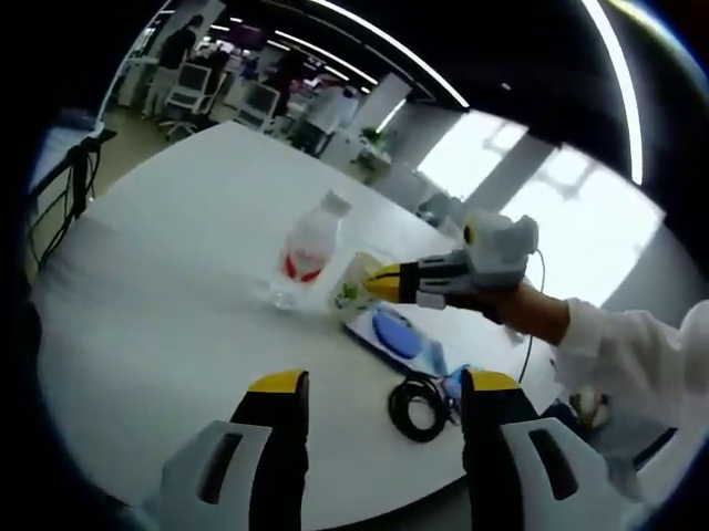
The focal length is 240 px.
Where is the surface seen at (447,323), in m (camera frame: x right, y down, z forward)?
(0.183, 0.131, 0.590)

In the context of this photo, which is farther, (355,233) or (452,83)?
(452,83)

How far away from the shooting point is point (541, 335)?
0.235 meters

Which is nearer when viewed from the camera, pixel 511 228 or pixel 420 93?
pixel 511 228

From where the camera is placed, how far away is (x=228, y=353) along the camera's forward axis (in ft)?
0.693

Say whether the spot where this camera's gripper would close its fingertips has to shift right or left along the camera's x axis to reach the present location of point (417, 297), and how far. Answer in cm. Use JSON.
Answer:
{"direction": "right", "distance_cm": 4.5}

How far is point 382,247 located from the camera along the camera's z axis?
2.246 feet

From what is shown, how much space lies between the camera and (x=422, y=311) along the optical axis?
21.97 inches

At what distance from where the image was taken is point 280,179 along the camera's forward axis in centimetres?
59.6

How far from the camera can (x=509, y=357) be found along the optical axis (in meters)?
0.714

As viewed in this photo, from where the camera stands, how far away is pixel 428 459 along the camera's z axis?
0.828ft

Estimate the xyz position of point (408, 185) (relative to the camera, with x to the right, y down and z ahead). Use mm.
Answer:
(306, -872, 2194)

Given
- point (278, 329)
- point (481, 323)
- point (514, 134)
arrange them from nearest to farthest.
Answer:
point (278, 329) < point (481, 323) < point (514, 134)

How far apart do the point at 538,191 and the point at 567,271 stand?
1.072 meters

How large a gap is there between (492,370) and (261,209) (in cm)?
70.9

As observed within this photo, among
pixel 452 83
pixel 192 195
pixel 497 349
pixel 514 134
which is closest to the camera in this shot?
pixel 192 195

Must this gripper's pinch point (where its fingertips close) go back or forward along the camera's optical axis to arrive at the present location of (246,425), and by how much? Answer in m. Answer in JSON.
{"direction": "back", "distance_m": 0.065}

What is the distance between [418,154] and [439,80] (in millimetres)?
1704

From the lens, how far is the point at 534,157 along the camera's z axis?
7.767 ft

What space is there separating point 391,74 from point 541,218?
4.534 metres

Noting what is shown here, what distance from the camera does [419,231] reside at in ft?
3.586

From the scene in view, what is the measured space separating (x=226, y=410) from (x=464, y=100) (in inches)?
198.46

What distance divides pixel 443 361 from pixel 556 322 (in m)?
0.239

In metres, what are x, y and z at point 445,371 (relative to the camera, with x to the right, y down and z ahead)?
(0.126, 0.179, 0.393)

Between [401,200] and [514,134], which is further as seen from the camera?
[514,134]

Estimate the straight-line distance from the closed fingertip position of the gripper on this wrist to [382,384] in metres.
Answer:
0.228

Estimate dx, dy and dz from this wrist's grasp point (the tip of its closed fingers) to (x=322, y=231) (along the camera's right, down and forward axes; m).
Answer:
(-0.056, -0.096, 0.124)
